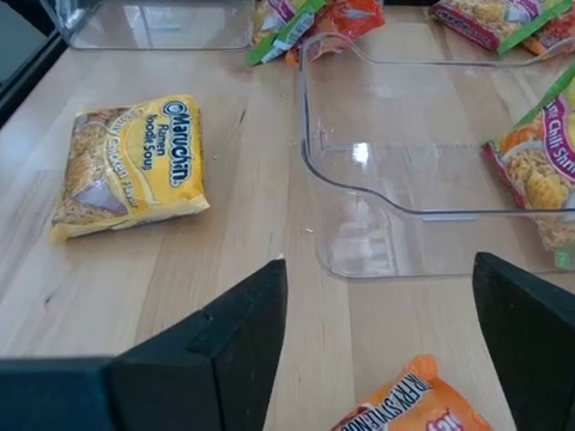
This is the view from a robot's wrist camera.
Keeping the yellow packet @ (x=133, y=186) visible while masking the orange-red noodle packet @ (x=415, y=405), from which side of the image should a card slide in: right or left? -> right
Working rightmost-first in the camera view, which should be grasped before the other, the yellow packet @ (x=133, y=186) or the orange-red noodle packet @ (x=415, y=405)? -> the orange-red noodle packet
